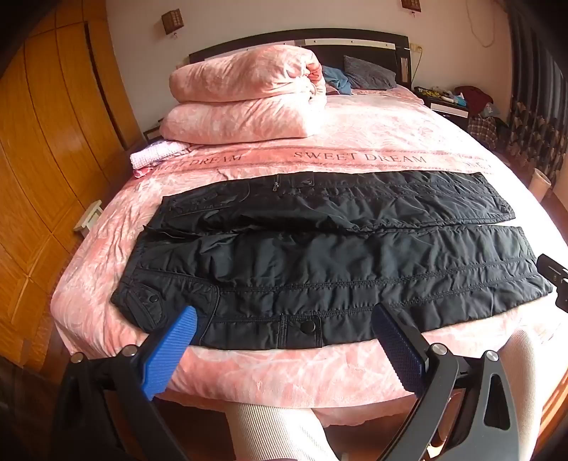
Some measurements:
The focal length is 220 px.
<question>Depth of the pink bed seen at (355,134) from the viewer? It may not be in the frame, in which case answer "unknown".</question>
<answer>Maybe 69.7 centimeters.</answer>
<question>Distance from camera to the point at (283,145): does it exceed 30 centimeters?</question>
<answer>Yes.</answer>
